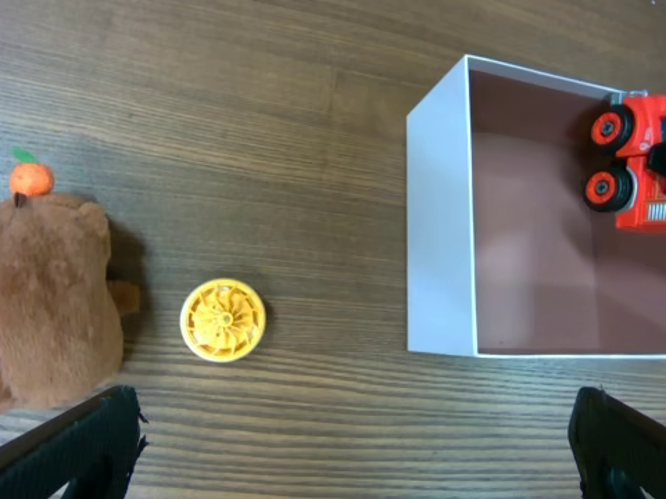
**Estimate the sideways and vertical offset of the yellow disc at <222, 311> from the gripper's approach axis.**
Go 82 mm left and 82 mm down.

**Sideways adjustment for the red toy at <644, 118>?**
Maybe 199 mm right.

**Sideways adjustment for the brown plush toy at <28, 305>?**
Maybe 145 mm left.

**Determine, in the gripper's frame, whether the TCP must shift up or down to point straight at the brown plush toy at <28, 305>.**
Go down.

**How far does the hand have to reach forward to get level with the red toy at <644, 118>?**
That'd be 249 mm.

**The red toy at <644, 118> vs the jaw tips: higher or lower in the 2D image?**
The red toy at <644, 118> is higher in the 2D image.

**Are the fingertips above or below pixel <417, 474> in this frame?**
In the frame, the fingertips are above pixel <417, 474>.

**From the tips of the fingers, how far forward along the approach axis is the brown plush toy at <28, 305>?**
95 mm more.

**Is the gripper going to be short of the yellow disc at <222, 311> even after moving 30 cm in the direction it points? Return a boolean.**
False

